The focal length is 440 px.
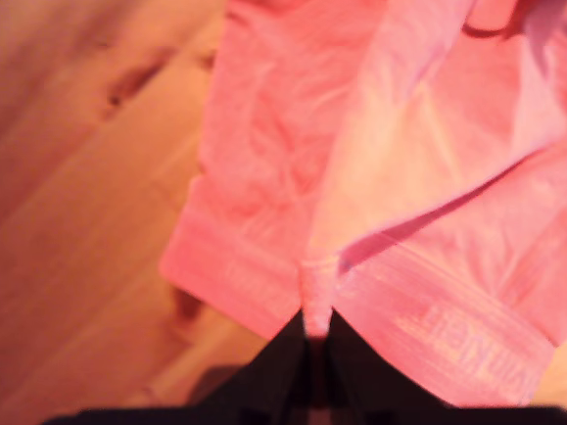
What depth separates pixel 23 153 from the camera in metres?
0.299

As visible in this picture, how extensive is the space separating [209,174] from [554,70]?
7.18 inches

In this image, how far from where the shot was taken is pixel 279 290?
0.744 ft

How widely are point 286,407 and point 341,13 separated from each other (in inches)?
8.72

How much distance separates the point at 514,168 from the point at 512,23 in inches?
2.93

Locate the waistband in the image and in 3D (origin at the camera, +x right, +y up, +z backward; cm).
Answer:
(442, 330), at (7.2, -5.4, -19.7)

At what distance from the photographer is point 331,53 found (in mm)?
244

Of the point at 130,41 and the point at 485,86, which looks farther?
the point at 130,41

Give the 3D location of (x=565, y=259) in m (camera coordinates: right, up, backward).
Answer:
(0.124, -0.020, -0.190)

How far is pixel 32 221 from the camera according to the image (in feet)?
0.938

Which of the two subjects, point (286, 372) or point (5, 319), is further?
point (5, 319)

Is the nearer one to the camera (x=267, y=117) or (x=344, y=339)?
(x=344, y=339)

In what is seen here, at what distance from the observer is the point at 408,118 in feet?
0.734

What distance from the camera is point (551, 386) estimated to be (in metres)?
0.181

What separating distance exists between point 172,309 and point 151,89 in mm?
135

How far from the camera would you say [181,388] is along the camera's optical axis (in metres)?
0.236

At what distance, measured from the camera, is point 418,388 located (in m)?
0.083

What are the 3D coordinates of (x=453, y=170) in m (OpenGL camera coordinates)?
(0.081, 0.020, -0.209)
